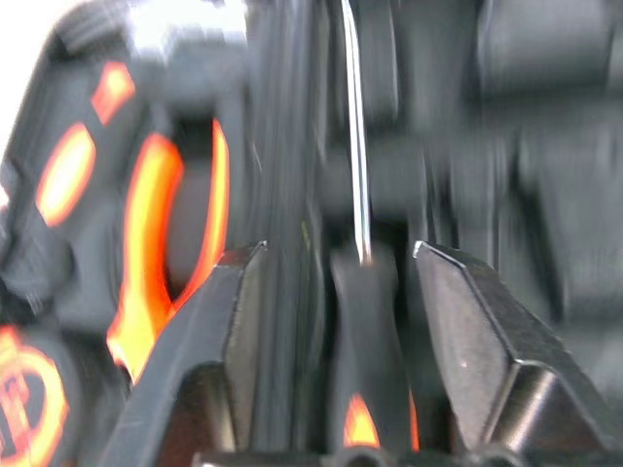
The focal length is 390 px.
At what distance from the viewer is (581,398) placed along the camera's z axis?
0.053 m

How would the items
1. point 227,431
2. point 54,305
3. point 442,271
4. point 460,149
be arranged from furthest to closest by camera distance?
point 54,305, point 460,149, point 442,271, point 227,431

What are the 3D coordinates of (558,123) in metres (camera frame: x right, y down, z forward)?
(0.075, -0.034, 0.116)

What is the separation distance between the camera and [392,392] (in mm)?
88

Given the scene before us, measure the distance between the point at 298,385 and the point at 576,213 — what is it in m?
0.091

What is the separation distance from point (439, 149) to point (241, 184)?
0.226 feet

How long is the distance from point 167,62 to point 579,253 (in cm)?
17.5

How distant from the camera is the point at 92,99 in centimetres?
18.2

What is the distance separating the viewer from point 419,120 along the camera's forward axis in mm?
130

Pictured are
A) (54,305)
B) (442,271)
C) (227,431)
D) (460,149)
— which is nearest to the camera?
(227,431)

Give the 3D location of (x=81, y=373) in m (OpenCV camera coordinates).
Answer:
(-0.084, 0.050, 0.139)

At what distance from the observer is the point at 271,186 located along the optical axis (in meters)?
0.132

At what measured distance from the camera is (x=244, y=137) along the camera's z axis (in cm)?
14.5

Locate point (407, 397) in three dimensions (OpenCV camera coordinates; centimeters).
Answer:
(2.2, 3.7, 8.8)

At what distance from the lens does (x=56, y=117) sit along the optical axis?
0.616 ft

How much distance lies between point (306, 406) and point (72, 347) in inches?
3.84

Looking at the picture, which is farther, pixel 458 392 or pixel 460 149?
pixel 460 149

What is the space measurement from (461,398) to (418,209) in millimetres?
56

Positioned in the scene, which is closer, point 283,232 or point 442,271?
point 442,271

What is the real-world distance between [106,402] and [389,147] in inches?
5.19

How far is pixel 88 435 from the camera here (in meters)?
0.131

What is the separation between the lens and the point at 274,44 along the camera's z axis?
152 mm

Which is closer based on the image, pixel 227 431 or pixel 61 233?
pixel 227 431
